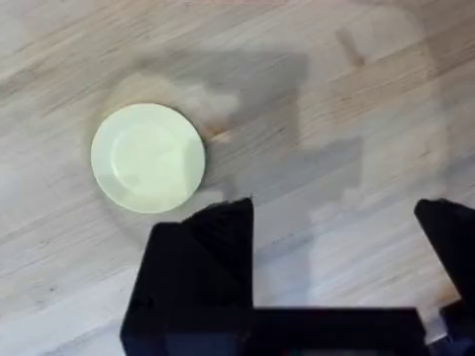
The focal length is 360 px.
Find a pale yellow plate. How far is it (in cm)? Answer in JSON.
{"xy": [148, 159], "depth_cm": 37.7}
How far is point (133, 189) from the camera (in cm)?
38.4
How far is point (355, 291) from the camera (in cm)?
44.0
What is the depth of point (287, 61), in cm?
37.7
